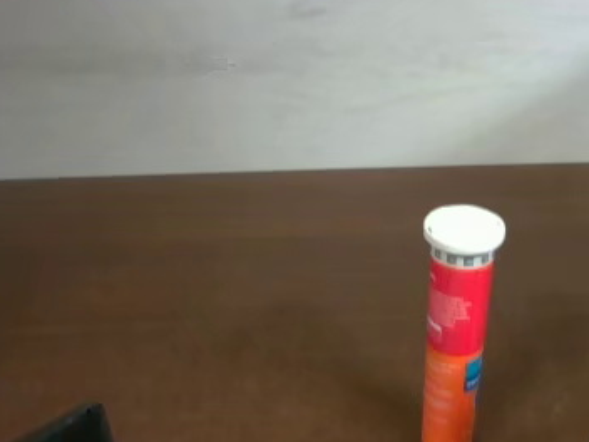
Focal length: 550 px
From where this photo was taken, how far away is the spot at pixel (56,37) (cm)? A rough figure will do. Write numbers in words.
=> sixty-one centimetres
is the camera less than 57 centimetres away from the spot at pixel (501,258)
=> yes
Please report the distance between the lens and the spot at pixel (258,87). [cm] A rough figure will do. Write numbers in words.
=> sixty-one centimetres
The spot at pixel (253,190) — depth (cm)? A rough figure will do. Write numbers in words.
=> sixty-one centimetres
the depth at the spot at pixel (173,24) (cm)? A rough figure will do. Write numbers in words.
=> fifty-nine centimetres
